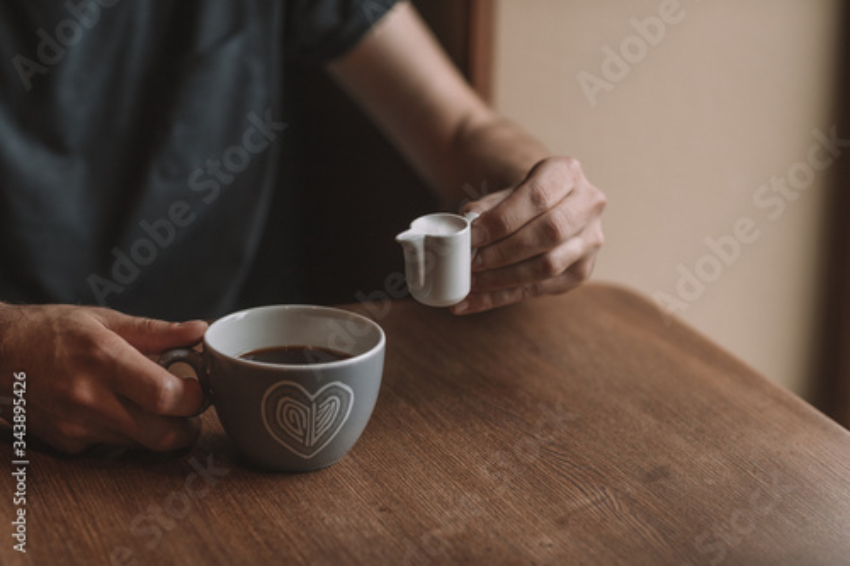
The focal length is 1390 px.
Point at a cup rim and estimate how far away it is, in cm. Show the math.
Location: (296, 308)
Opposite edges: (204, 335), (385, 337)
Size in the image = √((385 - 204)² + (337 - 335)²) = 181 px
True size ≈ 11.1 cm
Depth = focal length × true size / size in the image = 1390 × 11.1 / 181 = 85.2 cm
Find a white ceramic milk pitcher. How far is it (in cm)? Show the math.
Location: (439, 257)
Opposite edges: (436, 305), (441, 213)
Size in the image = √((441 - 436)² + (305 - 213)²) = 92 px
True size ≈ 5.8 cm
Depth = focal length × true size / size in the image = 1390 × 5.8 / 92 = 87.6 cm
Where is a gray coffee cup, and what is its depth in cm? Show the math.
Location: (289, 390)
Opposite edges: (160, 362), (376, 391)
Size in the image = √((376 - 160)² + (391 - 362)²) = 218 px
True size ≈ 13.0 cm
Depth = focal length × true size / size in the image = 1390 × 13.0 / 218 = 82.9 cm
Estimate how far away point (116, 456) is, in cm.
86.3
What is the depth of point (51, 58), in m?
1.159
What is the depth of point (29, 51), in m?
1.151
